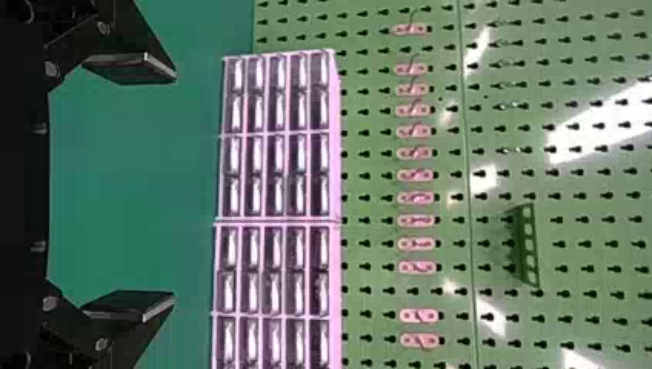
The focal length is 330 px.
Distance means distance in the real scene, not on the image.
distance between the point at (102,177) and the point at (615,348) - 924 mm
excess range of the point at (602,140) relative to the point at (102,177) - 333 mm
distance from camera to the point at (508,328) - 673 mm
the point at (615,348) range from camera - 646 mm
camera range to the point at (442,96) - 755 mm
